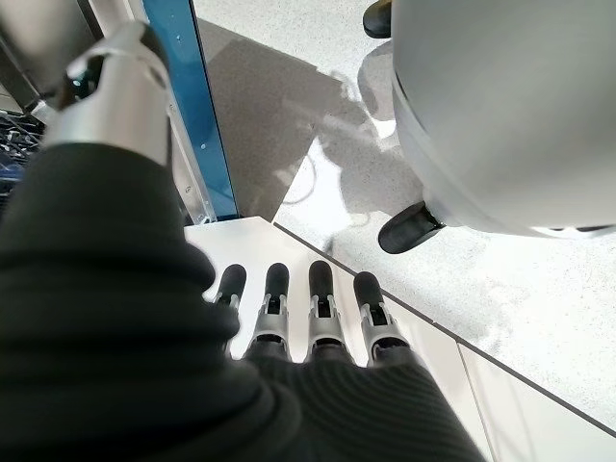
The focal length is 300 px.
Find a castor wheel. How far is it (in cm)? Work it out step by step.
Position in the image: (414, 225)
Edges: (398, 215), (418, 244)
Apparent size = sqrt((418 - 398)^2 + (244 - 215)^2) = 35 px
Real size: about 6.2 cm
Distance from the camera = focal length * real size / apparent size = 300 * 6.2 / 35 = 53.1 cm
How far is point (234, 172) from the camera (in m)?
0.700
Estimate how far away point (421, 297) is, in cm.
57.1
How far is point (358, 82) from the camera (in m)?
0.612
